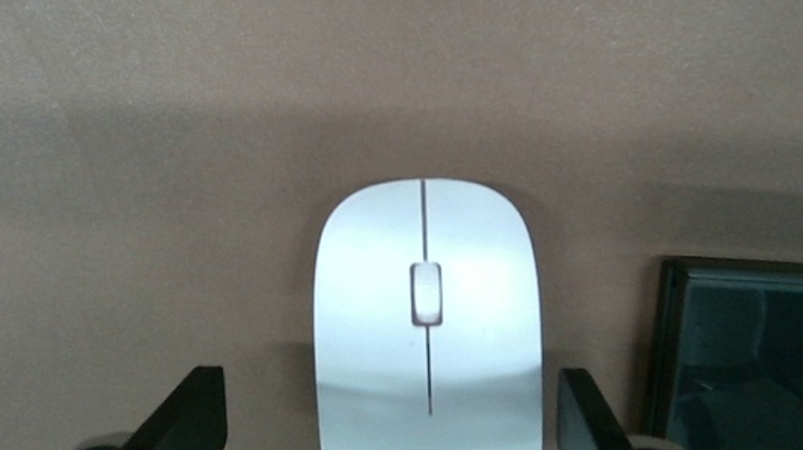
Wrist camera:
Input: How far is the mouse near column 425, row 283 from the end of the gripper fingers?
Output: 2 in
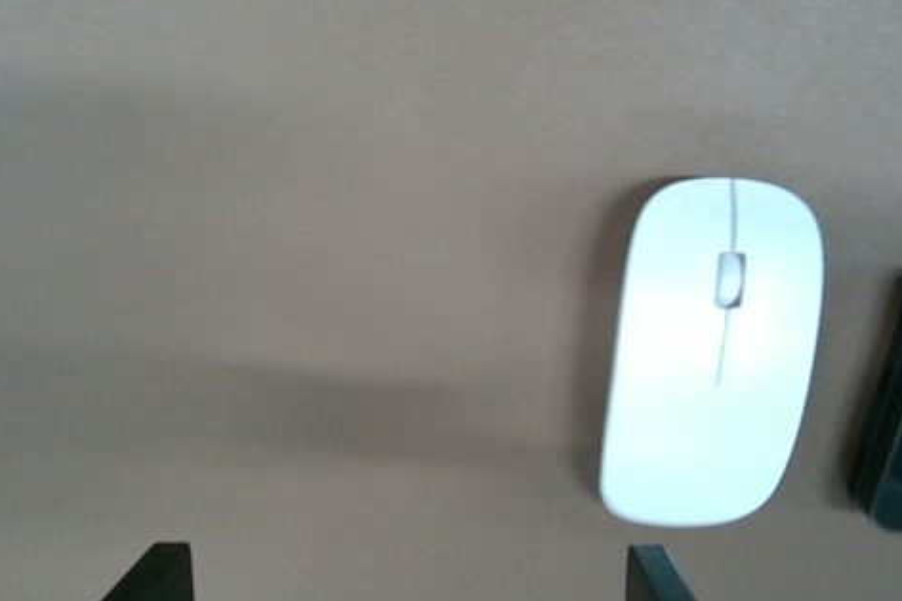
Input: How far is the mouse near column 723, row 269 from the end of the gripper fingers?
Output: 5 in
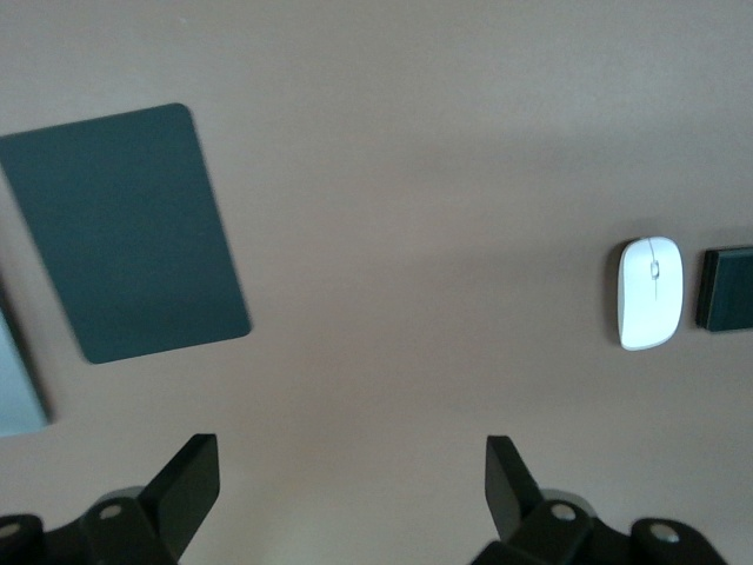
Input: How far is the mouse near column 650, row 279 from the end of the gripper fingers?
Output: 14 in
